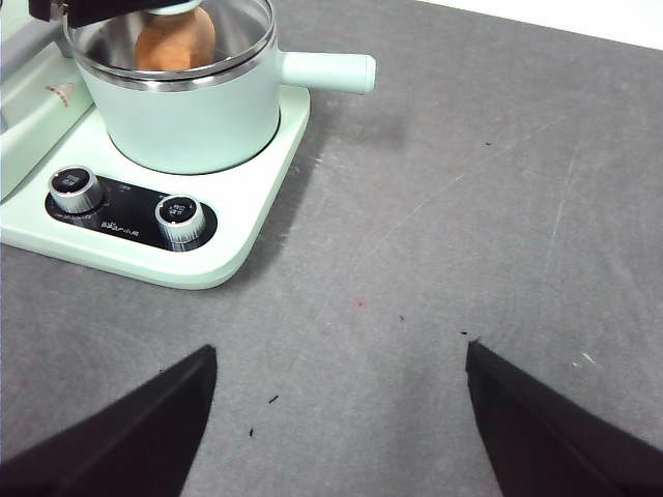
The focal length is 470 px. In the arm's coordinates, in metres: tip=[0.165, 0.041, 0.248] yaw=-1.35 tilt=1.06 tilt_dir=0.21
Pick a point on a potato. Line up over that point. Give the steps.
Potato: at (174, 39)
Going straight down, the gripper lands: below the picture
Error right in the picture ≈ -0.127 m
Error up in the picture ≈ 0.296 m
Picture right, in the arm's axes = (cos(yaw), sin(yaw)) = (cos(-1.35), sin(-1.35)) = (0.219, -0.976)
Picture up, in the arm's axes = (-sin(yaw), cos(yaw)) = (0.976, 0.219)
Move = error right × picture right + error up × picture up = -0.127 × (0.219, -0.976) + 0.296 × (0.976, 0.219) = (0.261, 0.189) m
New position = tip + move = (0.165, 0.041) + (0.261, 0.189) = (0.426, 0.230) m
Length of the move = √(0.261² + 0.189²) = 0.322 m
Lined up before moving (within 0.02 m)? 0.322 ≥ 0.02, so no
